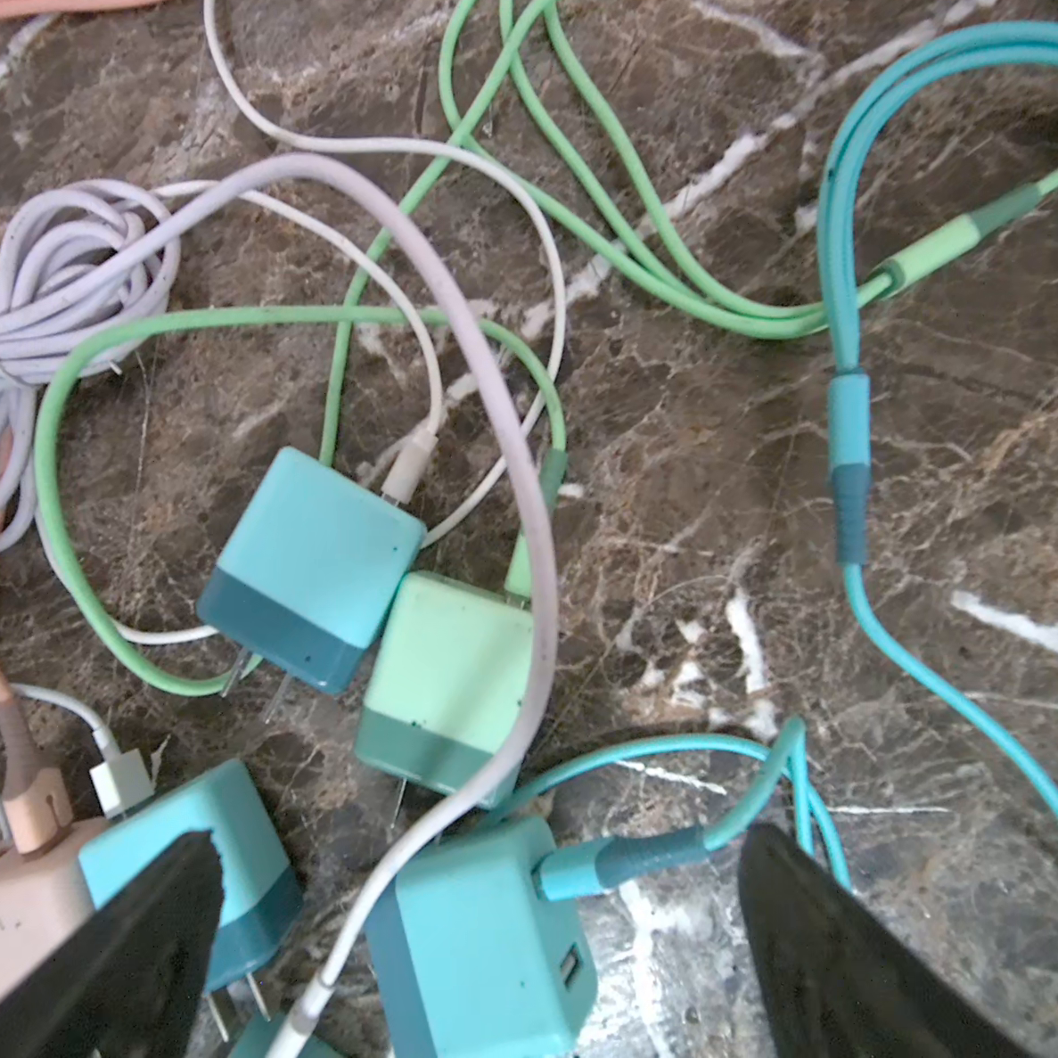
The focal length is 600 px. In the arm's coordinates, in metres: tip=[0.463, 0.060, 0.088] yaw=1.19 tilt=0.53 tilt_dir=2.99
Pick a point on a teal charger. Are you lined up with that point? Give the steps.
Teal charger: pixel (486, 943)
Spot straight below the gripper: (488, 798)
Offset right in the image ≈ -0.003 m
Offset up in the image ≈ -0.036 m
Image right, in the arm's axes = (cos(yaw), sin(yaw)) = (cos(1.19), sin(1.19)) = (0.372, 0.928)
Image up, in the arm's axes = (-sin(yaw), cos(yaw)) = (-0.928, 0.372)
Move = offset right · image right + offset up · image up = -0.003 · (0.372, 0.928) + (-0.036) · (-0.928, 0.372) = (0.032, -0.016) m
Goal = tip + move = (0.463, 0.060) + (0.032, -0.016) = (0.495, 0.044) m
Distance to move = √(0.032² + (-0.016)²) = 0.036 m
Lined up (within 0.02 m)? 0.036 ≥ 0.02, so no
